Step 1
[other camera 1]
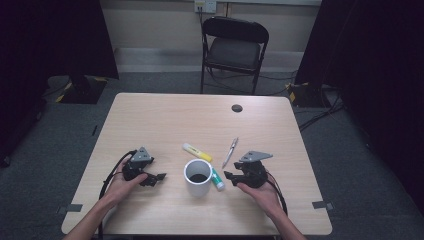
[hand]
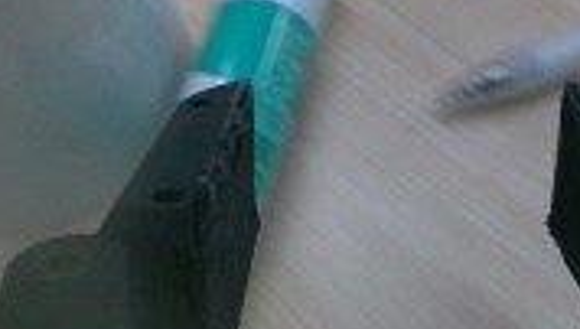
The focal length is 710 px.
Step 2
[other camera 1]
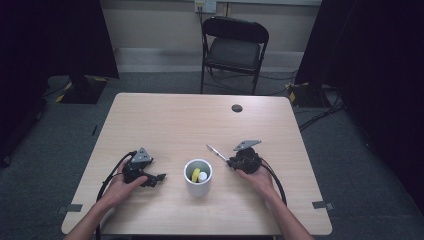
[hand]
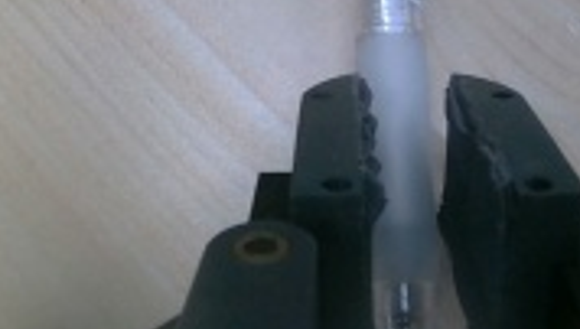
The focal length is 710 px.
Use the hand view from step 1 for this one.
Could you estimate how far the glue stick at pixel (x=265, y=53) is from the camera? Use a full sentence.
The camera sees the glue stick at pixel (x=265, y=53) at a depth of 15.3 cm.
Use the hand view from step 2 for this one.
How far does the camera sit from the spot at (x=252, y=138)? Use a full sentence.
The distance between the lens and the spot at (x=252, y=138) is 11.9 cm.
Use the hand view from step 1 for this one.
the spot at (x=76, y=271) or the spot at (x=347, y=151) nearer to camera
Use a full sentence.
Comparing the spot at (x=76, y=271) and the spot at (x=347, y=151), the smaller distance from the camera belongs to the spot at (x=76, y=271).
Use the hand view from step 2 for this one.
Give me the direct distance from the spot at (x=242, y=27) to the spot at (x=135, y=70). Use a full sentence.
The direct distance between the spot at (x=242, y=27) and the spot at (x=135, y=70) works out to 2.0 cm.
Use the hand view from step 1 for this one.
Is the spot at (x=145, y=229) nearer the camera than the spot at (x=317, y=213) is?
Yes.
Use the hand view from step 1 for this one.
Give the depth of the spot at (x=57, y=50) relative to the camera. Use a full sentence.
The camera sees the spot at (x=57, y=50) at a depth of 12.9 cm.
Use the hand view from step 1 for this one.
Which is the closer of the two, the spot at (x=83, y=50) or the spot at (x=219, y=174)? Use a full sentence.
Depth-wise, of the spot at (x=83, y=50) and the spot at (x=219, y=174), the nearer is the spot at (x=219, y=174).
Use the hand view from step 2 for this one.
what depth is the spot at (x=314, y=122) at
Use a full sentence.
Looking through the camera, the spot at (x=314, y=122) is about 8.6 cm away.
